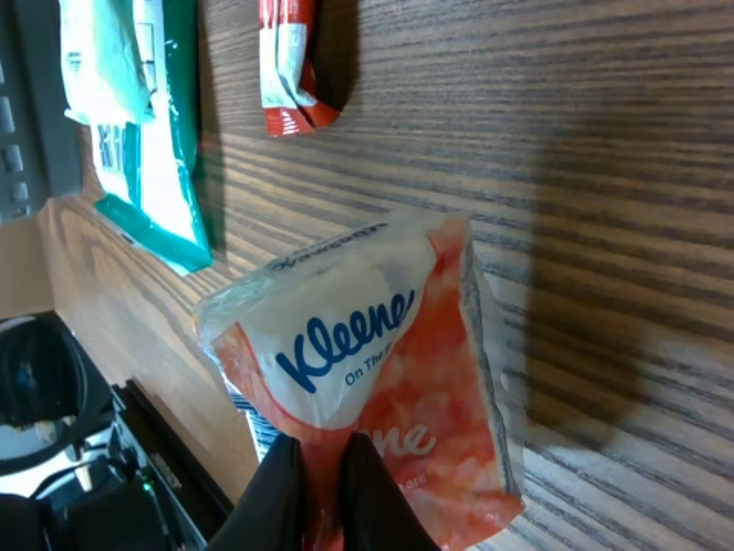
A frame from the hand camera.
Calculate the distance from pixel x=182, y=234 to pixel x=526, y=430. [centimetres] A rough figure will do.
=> 18 cm
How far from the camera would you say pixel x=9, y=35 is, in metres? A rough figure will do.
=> 0.35 m
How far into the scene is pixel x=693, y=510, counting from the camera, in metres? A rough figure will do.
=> 0.10 m
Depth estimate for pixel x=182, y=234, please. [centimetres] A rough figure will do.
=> 24 cm
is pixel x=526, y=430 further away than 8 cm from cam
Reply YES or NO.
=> YES
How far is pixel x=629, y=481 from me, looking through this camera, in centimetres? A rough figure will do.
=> 11 cm
